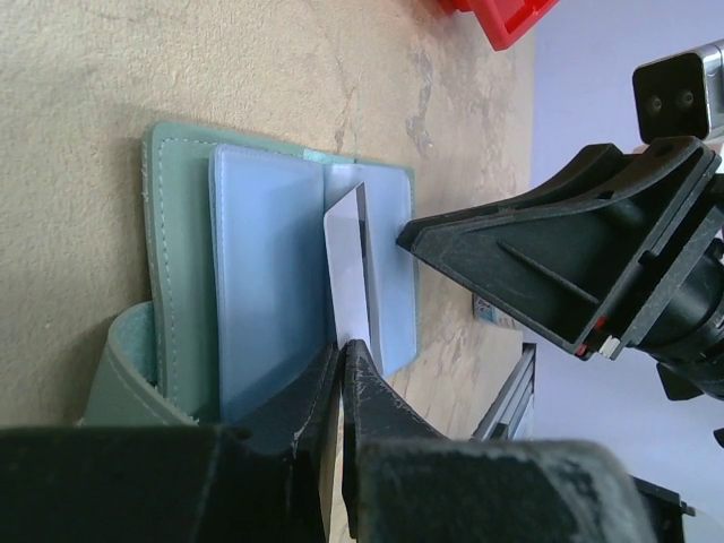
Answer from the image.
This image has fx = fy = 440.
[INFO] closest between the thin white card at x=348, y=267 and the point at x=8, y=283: The point at x=8, y=283.
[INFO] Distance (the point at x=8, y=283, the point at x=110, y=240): 0.8 in.
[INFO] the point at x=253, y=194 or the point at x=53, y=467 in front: The point at x=53, y=467.
